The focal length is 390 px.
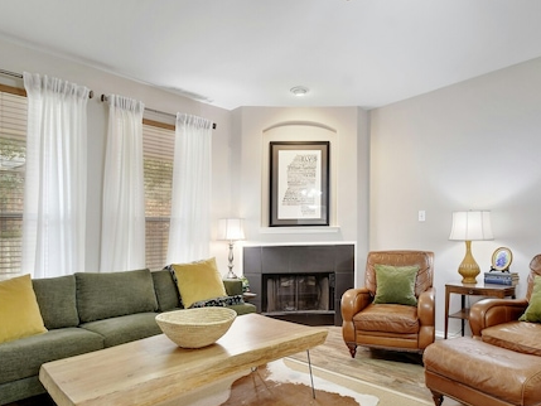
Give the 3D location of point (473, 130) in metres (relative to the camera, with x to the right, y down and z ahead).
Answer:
(2.09, -0.74, 3.89)

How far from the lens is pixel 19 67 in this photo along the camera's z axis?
344 centimetres

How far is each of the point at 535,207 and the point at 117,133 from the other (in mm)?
3954

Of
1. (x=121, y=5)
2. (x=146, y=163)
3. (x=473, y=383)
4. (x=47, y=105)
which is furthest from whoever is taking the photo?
(x=146, y=163)

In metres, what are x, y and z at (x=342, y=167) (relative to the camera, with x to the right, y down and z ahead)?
(0.88, -0.43, 4.71)

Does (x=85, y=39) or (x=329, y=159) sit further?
(x=329, y=159)

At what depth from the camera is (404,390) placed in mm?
2599

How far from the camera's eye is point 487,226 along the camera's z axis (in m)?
3.47

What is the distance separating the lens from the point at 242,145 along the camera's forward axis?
483 centimetres

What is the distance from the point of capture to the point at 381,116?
188 inches

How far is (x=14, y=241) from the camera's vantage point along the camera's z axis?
3.30 meters

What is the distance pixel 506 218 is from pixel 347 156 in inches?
74.3

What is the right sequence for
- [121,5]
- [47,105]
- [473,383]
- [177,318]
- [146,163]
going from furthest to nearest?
[146,163] → [47,105] → [121,5] → [177,318] → [473,383]

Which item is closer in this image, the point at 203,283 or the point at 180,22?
the point at 180,22

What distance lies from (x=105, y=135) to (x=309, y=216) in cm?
233

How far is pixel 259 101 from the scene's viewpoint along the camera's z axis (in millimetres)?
4659

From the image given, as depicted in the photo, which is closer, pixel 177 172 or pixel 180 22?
pixel 180 22

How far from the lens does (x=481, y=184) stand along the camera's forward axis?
3799 mm

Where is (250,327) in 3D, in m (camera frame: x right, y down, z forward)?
(-0.13, 0.85, 2.64)

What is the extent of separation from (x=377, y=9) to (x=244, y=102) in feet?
7.44

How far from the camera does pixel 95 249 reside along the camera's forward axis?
376 cm

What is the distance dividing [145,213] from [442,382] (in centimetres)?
318

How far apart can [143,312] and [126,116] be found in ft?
6.15
